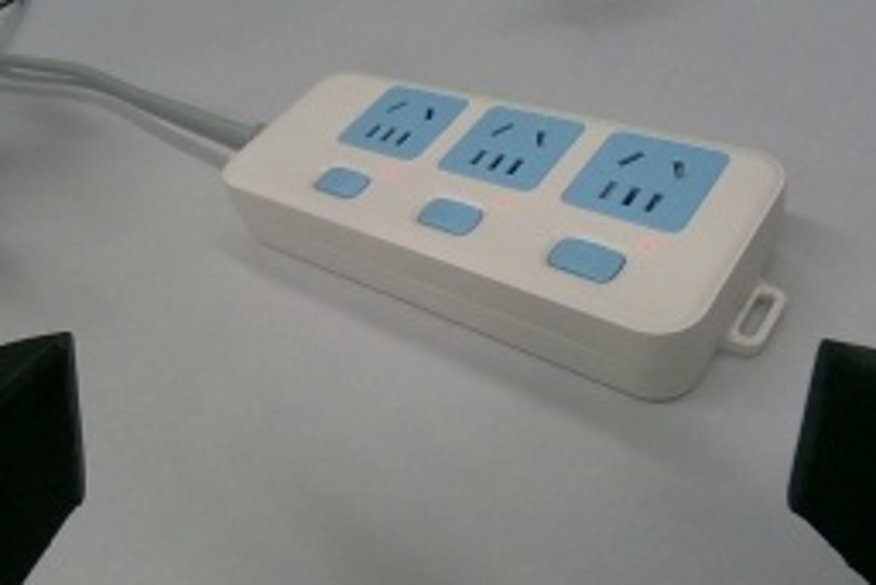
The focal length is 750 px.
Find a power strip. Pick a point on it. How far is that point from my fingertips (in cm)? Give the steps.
Where the fingertips would meet: pixel (417, 344), depth ≈ 11.2 cm
Power strip: pixel (573, 230), depth ≈ 19.6 cm
Forward = object depth - fingertip depth = 19.6 - 11.2 = 8.4 cm
Right of the fingertips ≈ 4.8 cm
Down from the fingertips ≈ -2.5 cm
Total distance = √(forward² + right² + down²) = √(8.4² + 4.8² + (-2.5)²) = 10.0 cm
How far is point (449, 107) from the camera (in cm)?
24.8
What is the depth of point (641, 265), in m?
0.18
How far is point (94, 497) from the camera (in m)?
0.22
